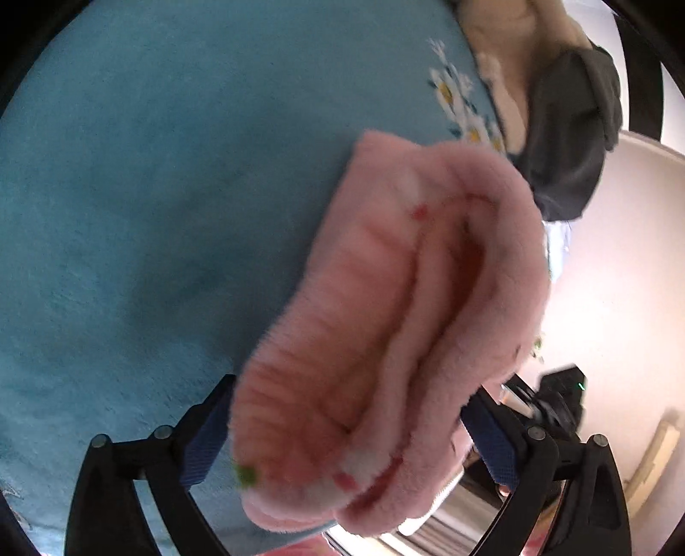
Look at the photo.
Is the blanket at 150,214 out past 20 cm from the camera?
no
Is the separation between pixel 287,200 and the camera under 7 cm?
no
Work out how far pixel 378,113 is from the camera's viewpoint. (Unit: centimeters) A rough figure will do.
13 cm
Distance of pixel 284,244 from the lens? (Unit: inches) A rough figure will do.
5 in
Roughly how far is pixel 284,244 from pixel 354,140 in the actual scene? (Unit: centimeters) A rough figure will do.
7 cm
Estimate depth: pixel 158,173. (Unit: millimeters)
72 mm
